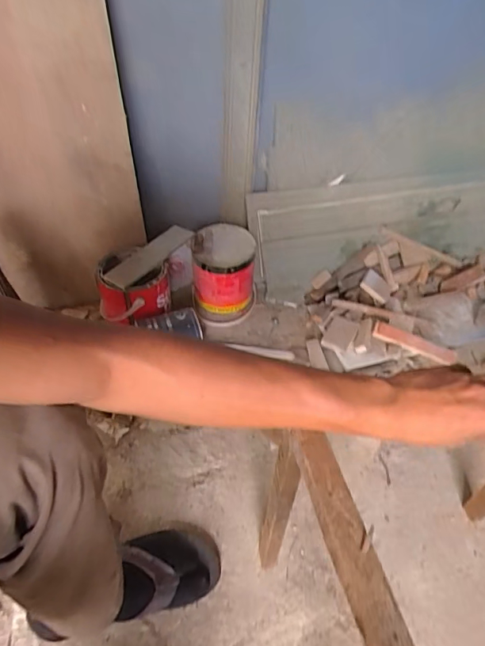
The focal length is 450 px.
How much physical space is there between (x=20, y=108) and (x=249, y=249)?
0.524m

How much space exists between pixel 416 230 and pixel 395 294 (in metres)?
0.198

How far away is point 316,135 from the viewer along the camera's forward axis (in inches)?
43.59

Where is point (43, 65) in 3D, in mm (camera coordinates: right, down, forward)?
(-348, -451, 782)

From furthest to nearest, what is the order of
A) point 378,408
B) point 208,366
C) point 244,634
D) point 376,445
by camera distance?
point 376,445 → point 244,634 → point 378,408 → point 208,366

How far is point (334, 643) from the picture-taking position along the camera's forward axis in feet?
2.085

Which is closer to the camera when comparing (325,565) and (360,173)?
(325,565)

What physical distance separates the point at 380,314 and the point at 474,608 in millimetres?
587

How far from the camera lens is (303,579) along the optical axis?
693 millimetres

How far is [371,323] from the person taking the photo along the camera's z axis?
1045mm

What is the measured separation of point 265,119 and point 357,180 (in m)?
0.285

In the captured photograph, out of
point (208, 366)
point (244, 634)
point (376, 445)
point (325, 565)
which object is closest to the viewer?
point (208, 366)

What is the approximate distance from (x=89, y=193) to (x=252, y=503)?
707 millimetres

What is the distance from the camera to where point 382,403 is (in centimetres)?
38.6

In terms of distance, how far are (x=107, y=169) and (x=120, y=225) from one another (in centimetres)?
11.8

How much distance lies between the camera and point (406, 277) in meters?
1.165

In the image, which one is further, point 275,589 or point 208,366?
point 275,589

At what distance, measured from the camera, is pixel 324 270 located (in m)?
1.119

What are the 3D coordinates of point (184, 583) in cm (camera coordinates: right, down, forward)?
(-8.4, 37.5, 64.2)

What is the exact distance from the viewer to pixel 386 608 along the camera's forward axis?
30.7 cm

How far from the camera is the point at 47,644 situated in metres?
0.619

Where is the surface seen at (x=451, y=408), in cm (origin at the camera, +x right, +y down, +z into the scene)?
(18.0, 7.4, 38.6)

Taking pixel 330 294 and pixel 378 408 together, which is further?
pixel 330 294
